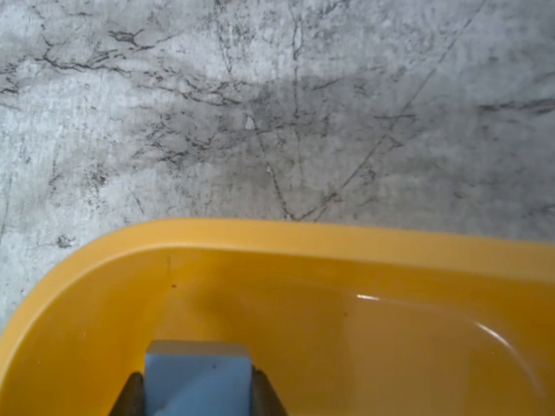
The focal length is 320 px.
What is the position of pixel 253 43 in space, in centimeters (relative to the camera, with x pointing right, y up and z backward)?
(-1.1, 6.5, -13.8)

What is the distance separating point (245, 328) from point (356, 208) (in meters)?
0.058

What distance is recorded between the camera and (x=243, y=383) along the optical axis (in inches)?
3.21

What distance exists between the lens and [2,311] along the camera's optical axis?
0.126 meters

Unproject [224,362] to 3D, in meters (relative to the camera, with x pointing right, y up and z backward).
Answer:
(-0.014, -0.036, -0.081)

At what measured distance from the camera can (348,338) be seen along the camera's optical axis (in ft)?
0.397

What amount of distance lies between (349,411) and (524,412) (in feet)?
0.161

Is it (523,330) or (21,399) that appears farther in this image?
(523,330)

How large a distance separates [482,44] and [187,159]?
0.114 metres

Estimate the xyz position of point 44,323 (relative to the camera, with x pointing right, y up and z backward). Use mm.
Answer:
(-53, -25, -63)

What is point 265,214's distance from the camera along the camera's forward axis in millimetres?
130

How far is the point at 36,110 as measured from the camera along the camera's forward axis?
0.136m

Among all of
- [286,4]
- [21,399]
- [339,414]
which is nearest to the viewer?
[21,399]

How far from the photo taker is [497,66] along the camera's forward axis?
13.5cm

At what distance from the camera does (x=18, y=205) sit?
0.429 ft

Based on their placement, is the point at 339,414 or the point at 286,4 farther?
the point at 286,4

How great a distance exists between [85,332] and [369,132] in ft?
0.384

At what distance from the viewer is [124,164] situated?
5.22 inches

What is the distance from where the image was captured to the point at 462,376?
0.120 metres

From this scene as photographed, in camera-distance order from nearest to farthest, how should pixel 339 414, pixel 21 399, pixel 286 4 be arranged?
pixel 21 399 < pixel 339 414 < pixel 286 4

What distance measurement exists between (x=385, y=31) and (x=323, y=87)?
29 mm

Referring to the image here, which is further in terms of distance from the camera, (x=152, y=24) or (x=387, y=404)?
(x=152, y=24)

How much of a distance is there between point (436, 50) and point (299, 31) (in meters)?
0.050
